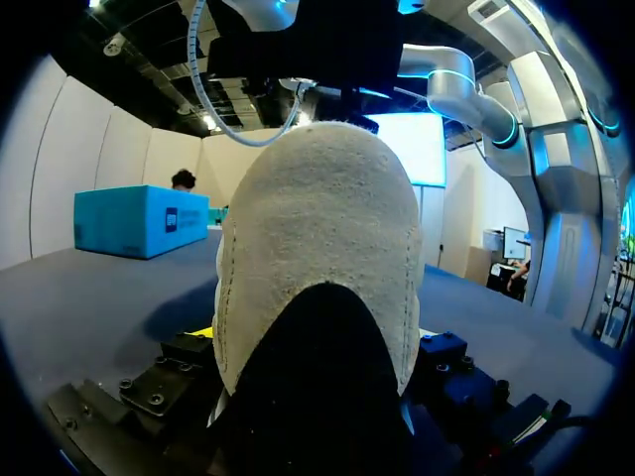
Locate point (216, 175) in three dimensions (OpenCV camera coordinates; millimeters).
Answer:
(-1268, -872, 2385)

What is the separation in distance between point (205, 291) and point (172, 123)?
5238 mm

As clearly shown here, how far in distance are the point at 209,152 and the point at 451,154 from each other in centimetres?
347.0

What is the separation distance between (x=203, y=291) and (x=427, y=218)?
8.194ft

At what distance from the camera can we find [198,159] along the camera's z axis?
2403 millimetres

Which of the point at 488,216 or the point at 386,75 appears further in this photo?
the point at 488,216

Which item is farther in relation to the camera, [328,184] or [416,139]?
[416,139]

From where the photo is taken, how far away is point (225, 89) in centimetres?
316.6

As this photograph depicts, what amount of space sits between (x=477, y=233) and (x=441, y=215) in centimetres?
83.8

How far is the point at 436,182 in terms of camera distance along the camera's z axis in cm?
137.7

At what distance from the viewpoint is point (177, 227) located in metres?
0.428

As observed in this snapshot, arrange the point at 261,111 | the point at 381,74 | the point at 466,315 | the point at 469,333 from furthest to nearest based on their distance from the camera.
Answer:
the point at 261,111
the point at 466,315
the point at 469,333
the point at 381,74

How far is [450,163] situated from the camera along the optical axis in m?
2.393

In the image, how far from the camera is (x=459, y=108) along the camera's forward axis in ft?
1.019

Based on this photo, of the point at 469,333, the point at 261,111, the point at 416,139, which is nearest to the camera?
the point at 469,333

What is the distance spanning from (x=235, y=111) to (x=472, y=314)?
5.211m

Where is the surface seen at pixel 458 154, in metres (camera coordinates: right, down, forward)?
(2.206, -1.368, 2.468)

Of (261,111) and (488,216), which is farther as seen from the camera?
(261,111)

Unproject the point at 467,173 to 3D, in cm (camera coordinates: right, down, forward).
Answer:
(224.0, -103.0, 237.0)

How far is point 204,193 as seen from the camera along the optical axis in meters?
2.424

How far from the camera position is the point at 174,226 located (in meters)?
0.411

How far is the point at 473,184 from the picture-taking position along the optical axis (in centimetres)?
238.0

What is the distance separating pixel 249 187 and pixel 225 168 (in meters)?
2.722
